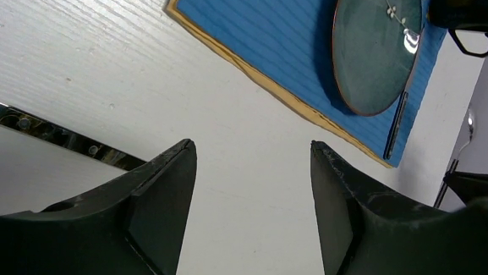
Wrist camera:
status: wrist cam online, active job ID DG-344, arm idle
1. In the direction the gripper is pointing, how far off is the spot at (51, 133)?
4.4 cm.
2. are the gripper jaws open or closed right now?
The gripper jaws are open.
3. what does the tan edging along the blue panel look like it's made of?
It looks like it's made of wood.
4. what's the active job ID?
The active job ID is DG-344.
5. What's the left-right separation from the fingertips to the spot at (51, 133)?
13.7 cm left.
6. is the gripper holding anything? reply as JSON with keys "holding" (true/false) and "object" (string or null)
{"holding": false, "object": null}
